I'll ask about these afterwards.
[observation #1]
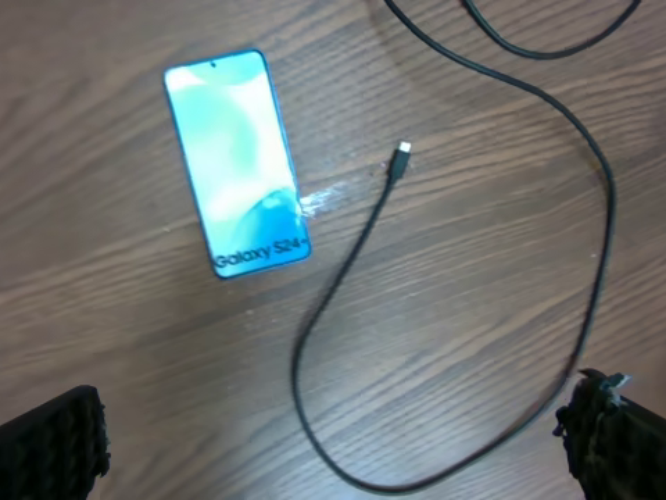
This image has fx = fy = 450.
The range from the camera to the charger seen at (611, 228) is 0.378 m.
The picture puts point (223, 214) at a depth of 0.332 m.
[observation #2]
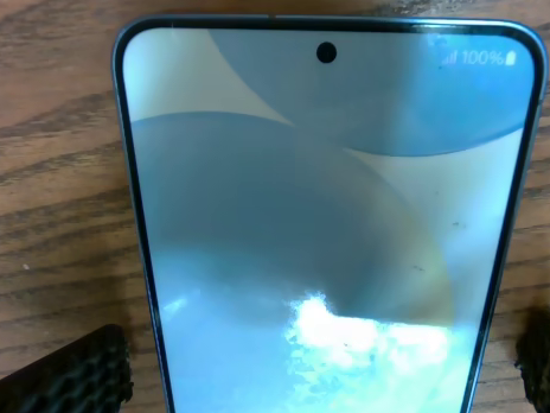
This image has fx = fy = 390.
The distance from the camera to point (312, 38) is 0.064 m.
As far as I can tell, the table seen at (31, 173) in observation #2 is 0.089 m from the camera.
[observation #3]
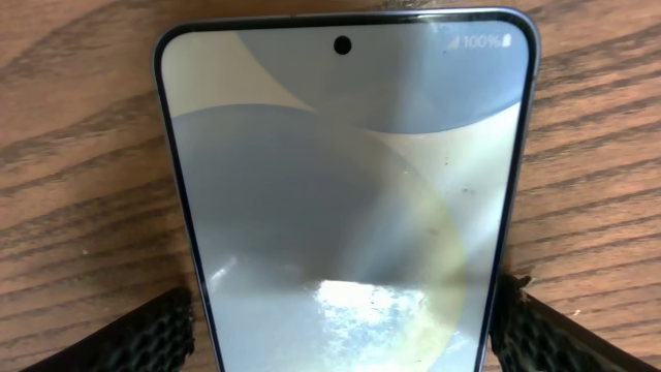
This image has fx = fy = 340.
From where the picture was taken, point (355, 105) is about 0.068 m away.
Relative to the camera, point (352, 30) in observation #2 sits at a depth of 0.063 m.
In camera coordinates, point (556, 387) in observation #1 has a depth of 0.388 m.
